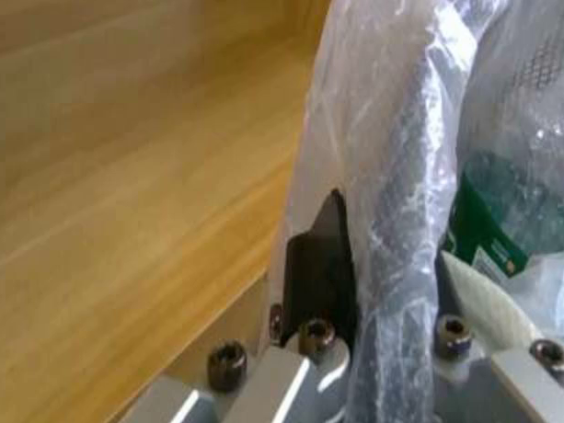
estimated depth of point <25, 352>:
0.313 meters.
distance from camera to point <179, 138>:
0.456 meters.
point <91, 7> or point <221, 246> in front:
Point <221, 246>.
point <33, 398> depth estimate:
0.299 meters.
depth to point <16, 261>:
0.347 meters.
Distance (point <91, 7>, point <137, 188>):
0.222 meters.
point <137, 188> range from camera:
0.409 meters.
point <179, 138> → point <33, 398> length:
0.222 meters.
